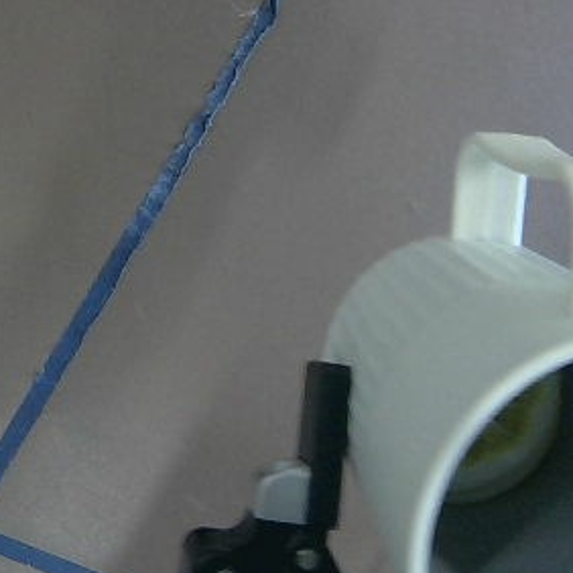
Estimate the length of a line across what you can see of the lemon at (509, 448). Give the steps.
True span: about 3.8 cm
Opposite edges: (455, 503), (559, 399)
Span in pixels = sqrt((559 - 455)^2 + (503 - 399)^2) = 147 px
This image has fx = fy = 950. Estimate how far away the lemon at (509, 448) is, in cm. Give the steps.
Distance from the camera = focal length * true span / span in pixels = 950 * 3.8 / 147 = 24.6 cm
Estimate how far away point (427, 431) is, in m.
0.175
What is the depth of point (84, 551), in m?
0.448
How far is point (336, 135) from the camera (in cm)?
41.8
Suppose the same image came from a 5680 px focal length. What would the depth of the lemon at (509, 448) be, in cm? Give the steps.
Distance from the camera = focal length * true span / span in pixels = 5680 * 3.8 / 147 = 146.8 cm
